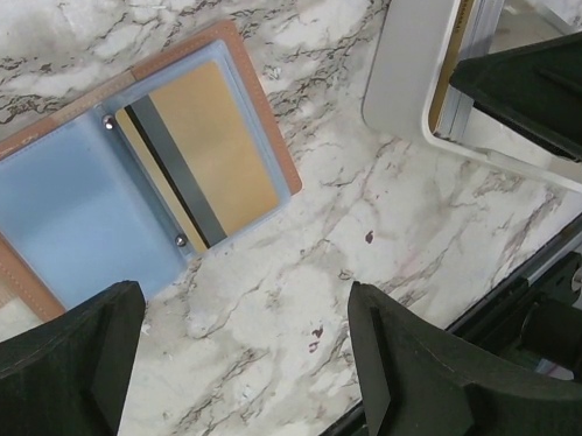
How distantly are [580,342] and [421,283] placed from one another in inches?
7.32

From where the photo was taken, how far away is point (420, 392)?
86 millimetres

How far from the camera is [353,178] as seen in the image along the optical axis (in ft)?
1.035

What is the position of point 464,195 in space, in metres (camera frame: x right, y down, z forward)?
(0.146, -0.019, 0.393)

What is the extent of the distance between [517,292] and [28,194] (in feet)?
1.506

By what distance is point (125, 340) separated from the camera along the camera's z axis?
129 mm

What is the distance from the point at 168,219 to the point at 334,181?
120mm

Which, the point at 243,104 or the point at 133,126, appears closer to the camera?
the point at 133,126

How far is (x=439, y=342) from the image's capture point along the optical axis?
95mm

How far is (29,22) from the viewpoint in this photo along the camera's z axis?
7.37 inches

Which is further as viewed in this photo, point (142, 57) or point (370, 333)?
point (142, 57)

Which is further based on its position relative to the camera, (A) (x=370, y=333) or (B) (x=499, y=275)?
(B) (x=499, y=275)

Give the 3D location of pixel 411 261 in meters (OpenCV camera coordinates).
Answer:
(0.097, 0.036, 0.374)

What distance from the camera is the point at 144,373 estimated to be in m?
0.258

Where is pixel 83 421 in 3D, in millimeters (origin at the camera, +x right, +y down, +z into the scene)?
(-47, 46, 99)

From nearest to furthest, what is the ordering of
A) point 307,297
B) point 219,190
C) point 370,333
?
point 370,333, point 219,190, point 307,297

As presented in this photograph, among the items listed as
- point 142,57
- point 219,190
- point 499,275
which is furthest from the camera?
point 499,275

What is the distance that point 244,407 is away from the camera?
31.0 cm

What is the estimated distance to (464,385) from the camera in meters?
0.069

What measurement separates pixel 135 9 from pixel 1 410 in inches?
7.58

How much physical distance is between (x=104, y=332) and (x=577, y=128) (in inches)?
8.62

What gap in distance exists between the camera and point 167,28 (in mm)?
220
